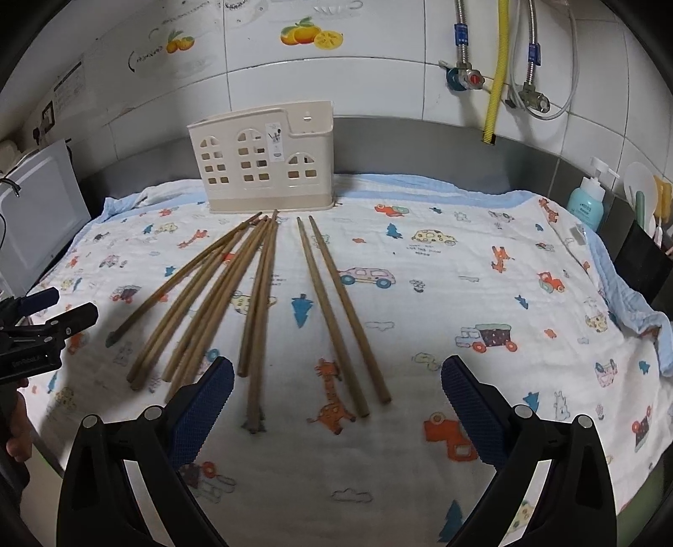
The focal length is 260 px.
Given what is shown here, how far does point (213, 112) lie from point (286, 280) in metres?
0.38

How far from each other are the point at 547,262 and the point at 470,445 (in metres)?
0.26

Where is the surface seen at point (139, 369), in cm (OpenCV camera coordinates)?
(-16.7, 7.1, 16.5)

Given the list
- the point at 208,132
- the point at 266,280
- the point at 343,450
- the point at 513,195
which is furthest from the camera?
the point at 513,195

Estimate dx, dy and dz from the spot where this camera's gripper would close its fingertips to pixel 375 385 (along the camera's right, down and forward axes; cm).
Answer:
(2.5, 2.9, 3.3)

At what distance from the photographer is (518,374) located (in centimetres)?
15.6

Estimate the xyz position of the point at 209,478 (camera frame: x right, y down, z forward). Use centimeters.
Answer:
(-7.8, 11.9, 11.2)

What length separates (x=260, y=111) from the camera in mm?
240

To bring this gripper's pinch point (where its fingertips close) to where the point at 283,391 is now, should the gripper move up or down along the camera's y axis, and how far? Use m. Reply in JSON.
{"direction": "down", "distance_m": 0.034}

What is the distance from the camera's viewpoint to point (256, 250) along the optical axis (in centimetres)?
27.5

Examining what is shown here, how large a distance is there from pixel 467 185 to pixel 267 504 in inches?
20.31

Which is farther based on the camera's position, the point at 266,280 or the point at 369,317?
the point at 266,280

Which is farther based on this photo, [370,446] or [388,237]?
[388,237]

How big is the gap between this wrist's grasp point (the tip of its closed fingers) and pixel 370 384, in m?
0.05

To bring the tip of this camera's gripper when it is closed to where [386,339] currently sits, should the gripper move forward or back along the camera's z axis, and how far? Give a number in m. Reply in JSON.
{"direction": "forward", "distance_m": 0.061}

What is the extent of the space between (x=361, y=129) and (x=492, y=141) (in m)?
0.24

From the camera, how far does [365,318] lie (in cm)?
20.5

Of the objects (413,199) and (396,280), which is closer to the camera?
(396,280)

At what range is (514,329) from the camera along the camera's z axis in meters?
0.19

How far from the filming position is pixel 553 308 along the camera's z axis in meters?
0.20

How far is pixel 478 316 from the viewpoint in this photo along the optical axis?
0.658ft

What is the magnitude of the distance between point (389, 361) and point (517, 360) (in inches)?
4.28

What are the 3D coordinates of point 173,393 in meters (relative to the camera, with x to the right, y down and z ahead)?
(-0.119, 0.079, 0.152)

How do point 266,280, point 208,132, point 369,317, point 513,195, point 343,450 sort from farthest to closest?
point 513,195, point 208,132, point 266,280, point 369,317, point 343,450

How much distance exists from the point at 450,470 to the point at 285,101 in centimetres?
50.5

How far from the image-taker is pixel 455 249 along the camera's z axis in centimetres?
26.9

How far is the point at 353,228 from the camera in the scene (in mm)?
303
